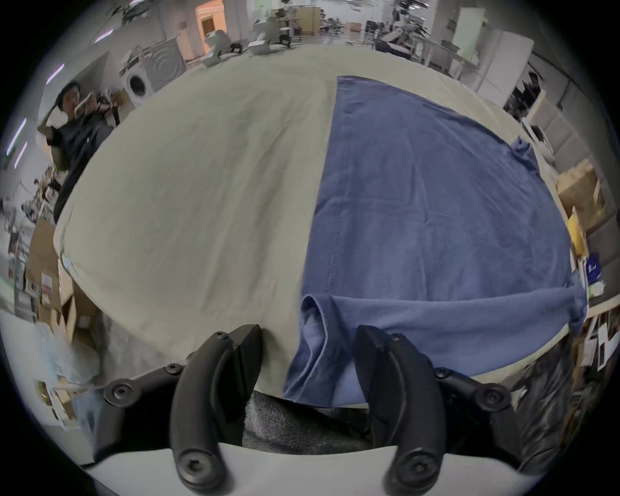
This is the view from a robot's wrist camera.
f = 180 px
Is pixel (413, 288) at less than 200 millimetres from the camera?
yep
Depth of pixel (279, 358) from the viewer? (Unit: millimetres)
101 millimetres
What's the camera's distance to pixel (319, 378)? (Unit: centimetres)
11.3 centimetres
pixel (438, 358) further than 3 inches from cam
yep
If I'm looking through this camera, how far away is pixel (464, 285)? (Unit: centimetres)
11.3 centimetres
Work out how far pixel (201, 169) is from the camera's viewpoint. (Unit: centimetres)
15.6 centimetres
